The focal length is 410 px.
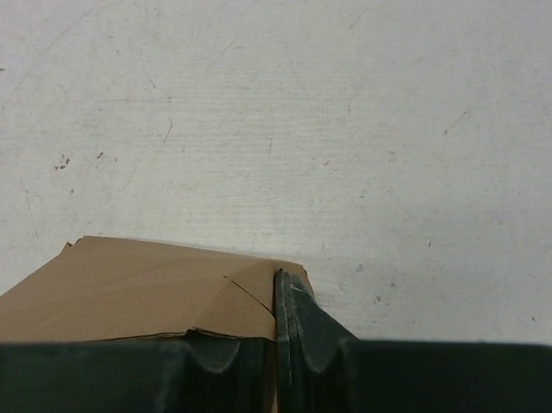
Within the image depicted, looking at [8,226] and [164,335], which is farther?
[8,226]

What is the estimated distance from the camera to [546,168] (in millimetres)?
217

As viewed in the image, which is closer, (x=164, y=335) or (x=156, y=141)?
(x=164, y=335)

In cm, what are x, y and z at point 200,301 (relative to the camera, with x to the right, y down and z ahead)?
(-3.7, 4.6, 19.7)

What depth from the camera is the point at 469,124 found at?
0.233 m

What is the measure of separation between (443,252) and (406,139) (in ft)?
0.227

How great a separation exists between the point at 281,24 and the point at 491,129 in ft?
0.503

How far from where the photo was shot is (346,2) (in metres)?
0.282

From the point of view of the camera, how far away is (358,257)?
211 mm

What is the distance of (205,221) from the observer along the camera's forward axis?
231mm

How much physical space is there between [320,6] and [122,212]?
0.632ft

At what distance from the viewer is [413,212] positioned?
0.217m

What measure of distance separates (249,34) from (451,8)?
13.5cm

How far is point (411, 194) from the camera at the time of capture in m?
0.221

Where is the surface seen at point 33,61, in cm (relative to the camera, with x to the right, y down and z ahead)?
(-18.1, -10.8, 30.1)

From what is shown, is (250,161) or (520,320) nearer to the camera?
(520,320)

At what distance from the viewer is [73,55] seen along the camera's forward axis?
29.8 cm

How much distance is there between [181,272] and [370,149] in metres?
0.126

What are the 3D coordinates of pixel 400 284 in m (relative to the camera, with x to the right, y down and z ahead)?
(0.063, 0.039, 0.203)

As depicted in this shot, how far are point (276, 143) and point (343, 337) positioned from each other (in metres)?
0.174

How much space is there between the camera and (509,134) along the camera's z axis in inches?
8.95

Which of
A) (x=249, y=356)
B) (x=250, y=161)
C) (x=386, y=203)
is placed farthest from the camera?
(x=250, y=161)

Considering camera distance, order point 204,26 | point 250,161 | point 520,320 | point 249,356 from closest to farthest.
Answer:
1. point 249,356
2. point 520,320
3. point 250,161
4. point 204,26
